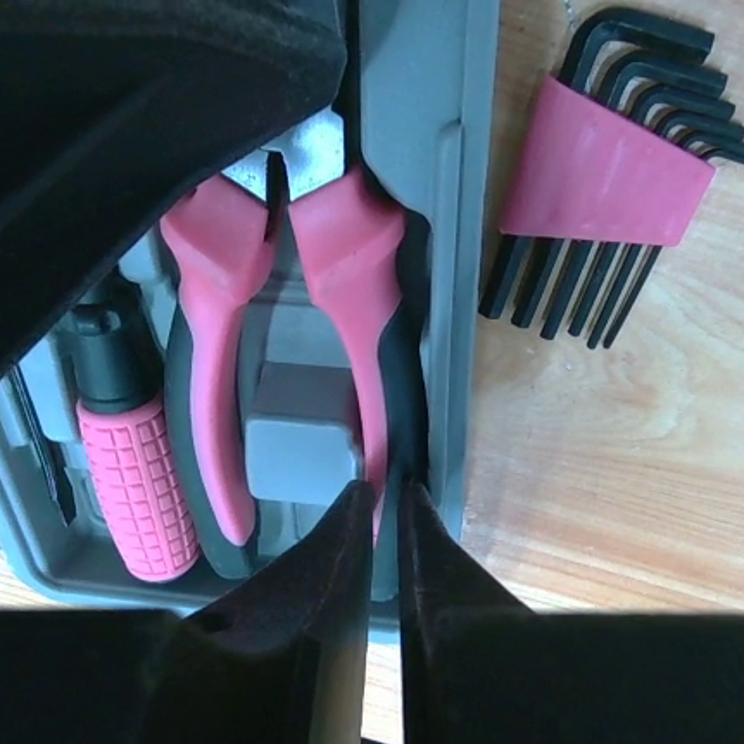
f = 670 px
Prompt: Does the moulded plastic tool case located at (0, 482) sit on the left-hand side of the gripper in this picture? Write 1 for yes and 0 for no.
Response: 1

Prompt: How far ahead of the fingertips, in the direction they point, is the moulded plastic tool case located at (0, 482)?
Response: 12 millimetres or so.

